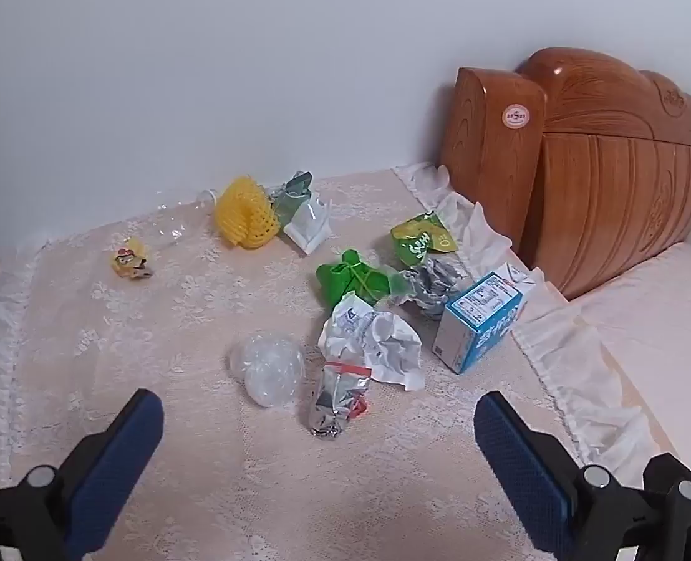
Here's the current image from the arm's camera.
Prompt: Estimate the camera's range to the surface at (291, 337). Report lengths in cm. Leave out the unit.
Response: 36.7

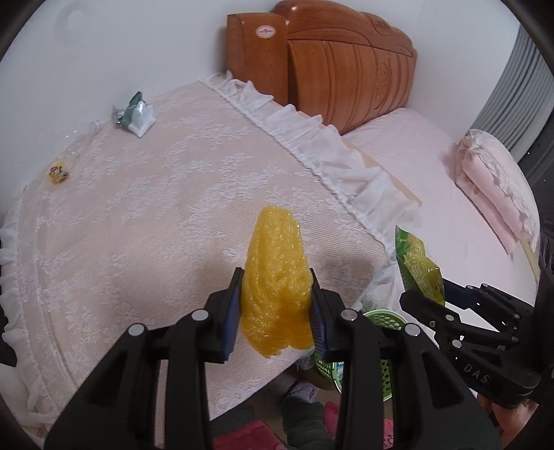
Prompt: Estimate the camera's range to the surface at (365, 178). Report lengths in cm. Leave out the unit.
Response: 27.3

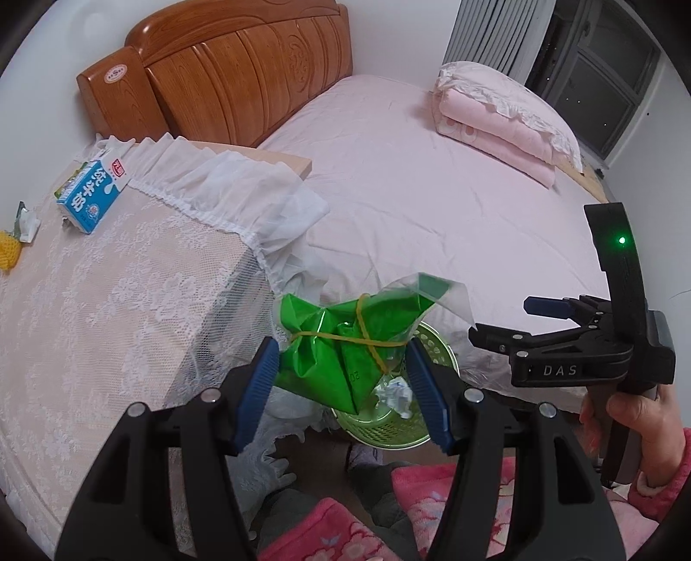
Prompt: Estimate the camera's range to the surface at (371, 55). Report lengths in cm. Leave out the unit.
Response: 116.9

